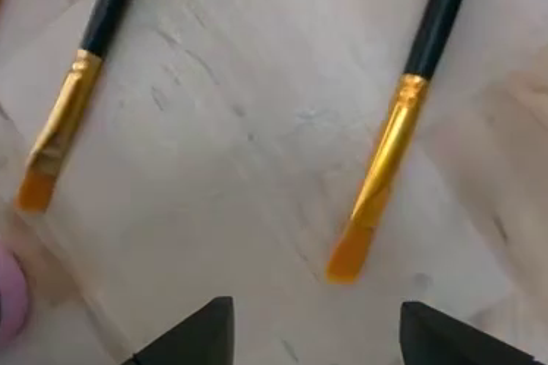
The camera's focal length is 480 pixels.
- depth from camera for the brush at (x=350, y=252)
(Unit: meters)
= 0.127
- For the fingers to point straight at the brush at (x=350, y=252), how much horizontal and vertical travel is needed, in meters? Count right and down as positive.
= 0.010, -0.008
